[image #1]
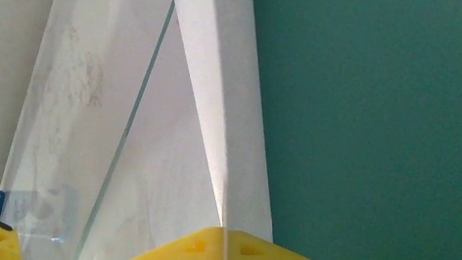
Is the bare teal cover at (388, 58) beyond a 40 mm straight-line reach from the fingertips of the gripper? Yes
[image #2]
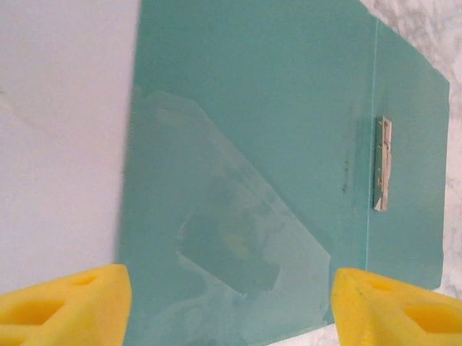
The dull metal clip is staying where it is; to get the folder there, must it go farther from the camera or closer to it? Farther
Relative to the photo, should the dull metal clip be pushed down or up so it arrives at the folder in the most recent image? Up
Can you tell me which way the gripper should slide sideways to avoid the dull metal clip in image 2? Left
